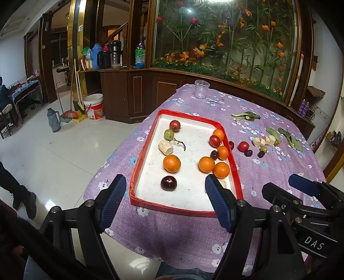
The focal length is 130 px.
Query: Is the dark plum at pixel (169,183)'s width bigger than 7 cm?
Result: no
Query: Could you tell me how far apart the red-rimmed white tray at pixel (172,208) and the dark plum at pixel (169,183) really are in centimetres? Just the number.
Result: 4.9
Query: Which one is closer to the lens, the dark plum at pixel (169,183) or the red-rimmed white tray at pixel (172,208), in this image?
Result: red-rimmed white tray
